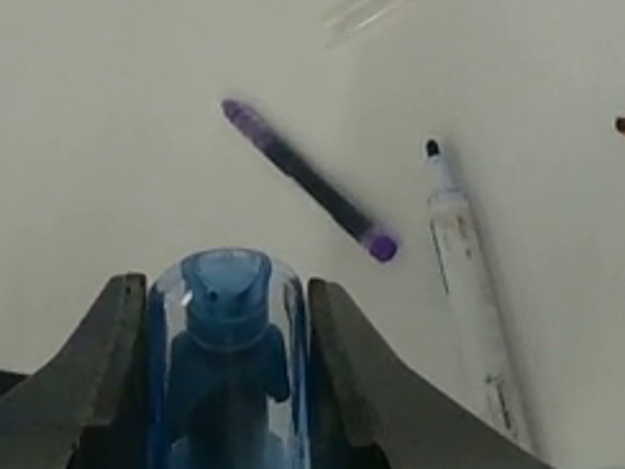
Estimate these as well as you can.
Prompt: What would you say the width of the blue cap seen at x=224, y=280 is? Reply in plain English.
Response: Approximately 1.1 cm.

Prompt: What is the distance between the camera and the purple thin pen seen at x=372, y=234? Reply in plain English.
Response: The depth is 37.9 cm.

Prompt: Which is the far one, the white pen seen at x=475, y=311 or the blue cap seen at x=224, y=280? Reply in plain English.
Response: The white pen sits farther back.

